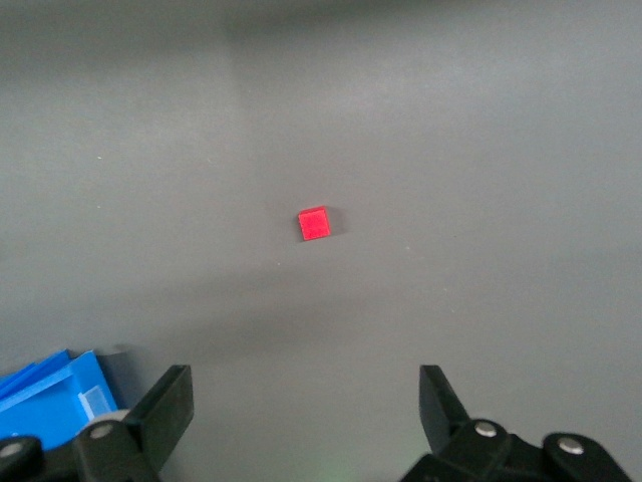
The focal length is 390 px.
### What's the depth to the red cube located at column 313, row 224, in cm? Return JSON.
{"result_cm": 54.5}

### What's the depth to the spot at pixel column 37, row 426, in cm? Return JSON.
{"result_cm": 62.2}

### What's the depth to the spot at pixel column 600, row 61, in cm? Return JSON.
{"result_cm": 50.4}

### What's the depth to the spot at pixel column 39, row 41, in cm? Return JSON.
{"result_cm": 50.5}

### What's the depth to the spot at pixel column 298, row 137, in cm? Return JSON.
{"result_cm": 53.1}

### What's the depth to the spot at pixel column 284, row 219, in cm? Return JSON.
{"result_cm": 55.9}

